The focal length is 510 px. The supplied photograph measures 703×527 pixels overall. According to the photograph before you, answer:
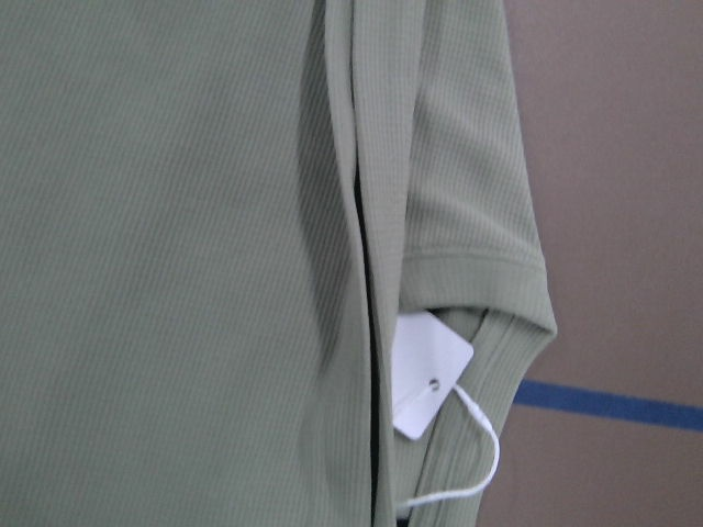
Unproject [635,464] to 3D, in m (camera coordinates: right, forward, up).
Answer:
(0.112, 0.200, -0.080)

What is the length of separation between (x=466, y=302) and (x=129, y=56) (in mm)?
147

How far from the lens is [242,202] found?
17.8 centimetres

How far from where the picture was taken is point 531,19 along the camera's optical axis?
0.659ft

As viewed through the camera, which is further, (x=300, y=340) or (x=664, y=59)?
(x=664, y=59)

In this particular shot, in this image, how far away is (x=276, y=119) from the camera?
7.18 inches

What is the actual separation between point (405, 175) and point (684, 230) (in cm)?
12.3

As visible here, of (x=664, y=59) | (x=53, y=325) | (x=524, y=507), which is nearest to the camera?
(x=53, y=325)

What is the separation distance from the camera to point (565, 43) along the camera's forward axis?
203mm

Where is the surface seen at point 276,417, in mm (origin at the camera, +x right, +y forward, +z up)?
(-26, 175, -54)

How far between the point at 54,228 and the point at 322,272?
0.292ft

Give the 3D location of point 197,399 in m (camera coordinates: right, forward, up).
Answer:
(-0.052, 0.169, -0.046)

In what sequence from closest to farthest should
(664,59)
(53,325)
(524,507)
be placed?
(53,325)
(524,507)
(664,59)

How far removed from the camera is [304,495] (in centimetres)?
17.8

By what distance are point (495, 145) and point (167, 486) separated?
170 millimetres

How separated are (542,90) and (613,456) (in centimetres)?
14.6

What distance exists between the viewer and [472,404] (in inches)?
7.18

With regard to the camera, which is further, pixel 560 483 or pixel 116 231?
pixel 560 483

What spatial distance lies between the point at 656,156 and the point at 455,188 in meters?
0.09

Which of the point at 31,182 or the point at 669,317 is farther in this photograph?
the point at 669,317

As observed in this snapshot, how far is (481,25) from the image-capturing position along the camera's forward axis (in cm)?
19.7

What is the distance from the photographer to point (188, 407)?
6.64 inches

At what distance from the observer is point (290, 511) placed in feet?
0.58
